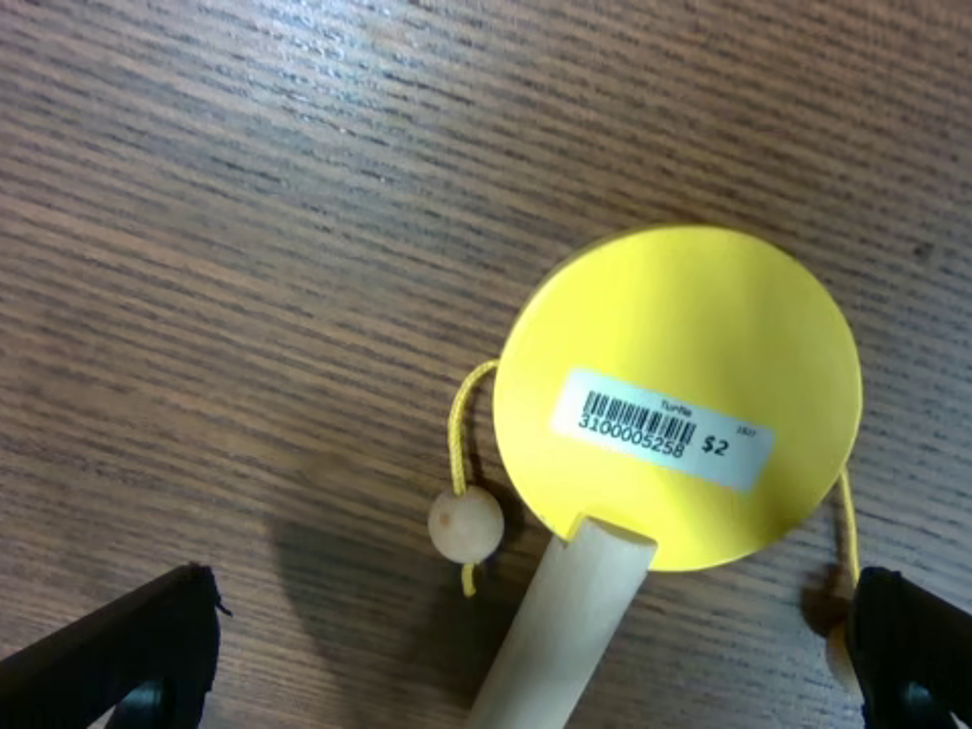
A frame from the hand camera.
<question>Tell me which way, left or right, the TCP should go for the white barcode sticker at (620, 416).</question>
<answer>My answer: right.</answer>
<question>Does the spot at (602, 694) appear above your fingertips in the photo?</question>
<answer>No.</answer>
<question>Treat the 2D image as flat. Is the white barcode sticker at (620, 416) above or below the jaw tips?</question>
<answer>The white barcode sticker at (620, 416) appears above the jaw tips in the 2D image.</answer>
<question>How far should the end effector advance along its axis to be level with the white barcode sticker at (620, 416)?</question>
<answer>Looks like 7 mm.</answer>
